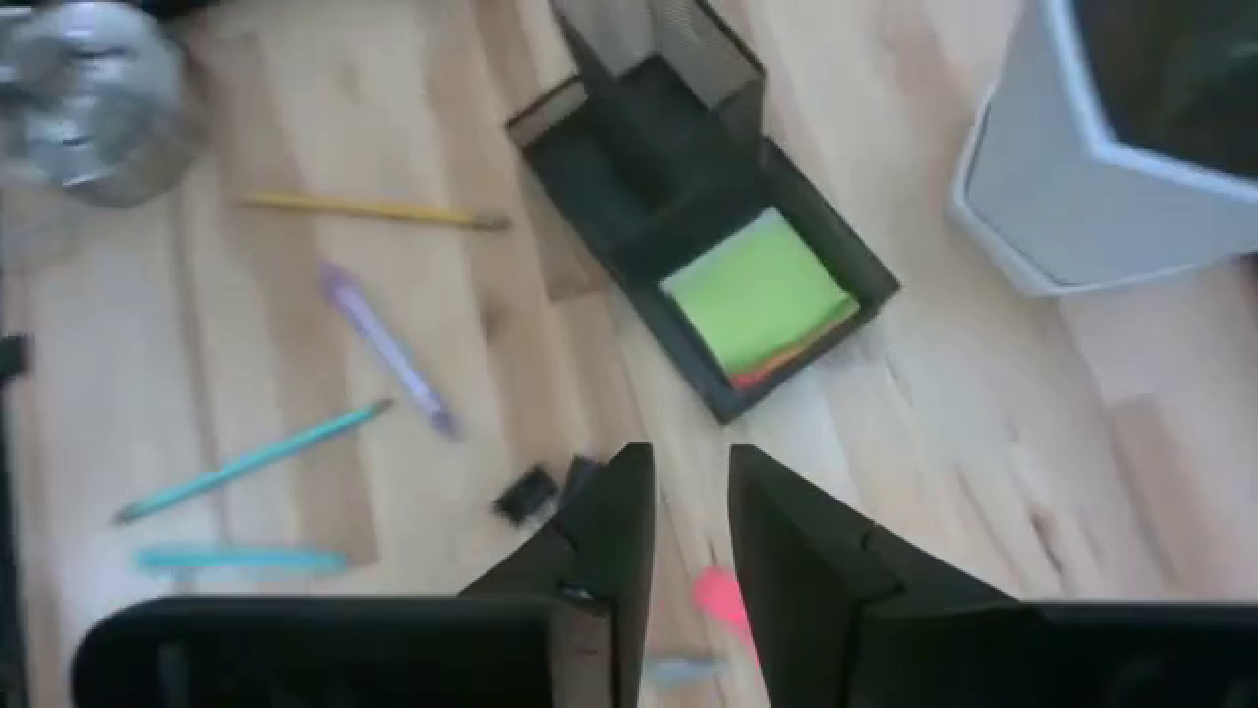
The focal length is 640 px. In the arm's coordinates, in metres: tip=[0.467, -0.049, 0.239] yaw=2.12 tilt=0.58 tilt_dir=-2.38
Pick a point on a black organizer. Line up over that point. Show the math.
Black organizer: at (661, 170)
Spot straight below the gripper: (710, 485)
Gap right in the image: about -0.020 m
Gap up in the image: about 0.157 m
Image right, in the arm's axes = (cos(yaw), sin(yaw)) = (cos(2.12), sin(2.12)) = (-0.522, 0.853)
Image up, in the arm's axes = (-sin(yaw), cos(yaw)) = (-0.853, -0.522)
Move = gap right * image right + gap up * image up = -0.020 * (-0.522, 0.853) + 0.157 * (-0.853, -0.522) = (-0.123, -0.099) m
Goal = tip + move = (0.467, -0.049) + (-0.123, -0.099) = (0.344, -0.148) m
Length of the move = sqrt((-0.123)^2 + (-0.099)^2) = 0.158 m
Lined up before moving (within 0.02 m)? 0.158 >= 0.02, so no
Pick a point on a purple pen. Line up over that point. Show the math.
Purple pen: at (343, 292)
Spot straight below the gripper: (710, 485)
Gap right in the image: about -0.222 m
Gap up in the image: about 0.117 m
Image right, in the arm's axes = (cos(yaw), sin(yaw)) = (cos(2.12), sin(2.12)) = (-0.522, 0.853)
Image up, in the arm's axes = (-sin(yaw), cos(yaw)) = (-0.853, -0.522)
Move = gap right * image right + gap up * image up = -0.222 * (-0.522, 0.853) + 0.117 * (-0.853, -0.522) = (0.016, -0.250) m
Goal = tip + move = (0.467, -0.049) + (0.016, -0.250) = (0.483, -0.299) m
Length of the move = sqrt(0.016^2 + (-0.250)^2) = 0.251 m
Lined up before moving (within 0.02 m)? 0.251 >= 0.02, so no
